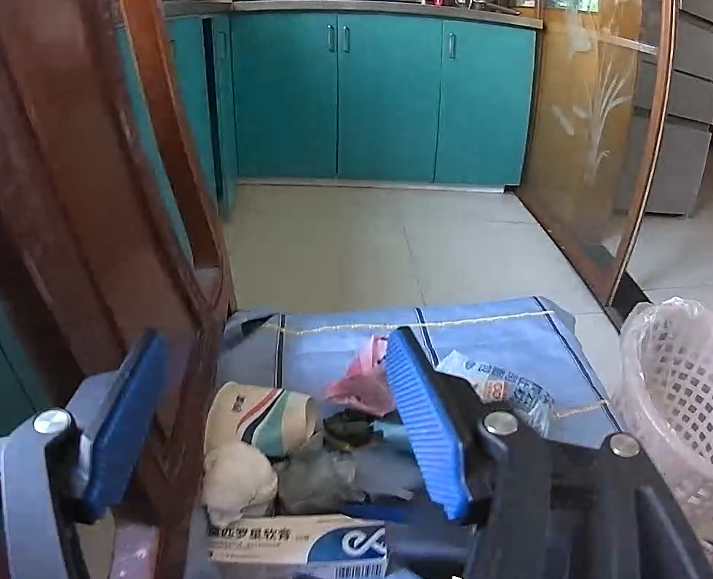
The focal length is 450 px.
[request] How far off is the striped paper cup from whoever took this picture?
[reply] It's roughly 353 mm from the lens.
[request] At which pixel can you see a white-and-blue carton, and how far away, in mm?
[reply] [300, 546], 273 mm
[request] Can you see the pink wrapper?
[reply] yes
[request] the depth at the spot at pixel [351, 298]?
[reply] 1258 mm, roughly.
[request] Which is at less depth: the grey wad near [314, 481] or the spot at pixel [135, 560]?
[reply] The spot at pixel [135, 560] is closer.
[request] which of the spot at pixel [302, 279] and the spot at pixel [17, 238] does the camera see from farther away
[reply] That would be the spot at pixel [302, 279].
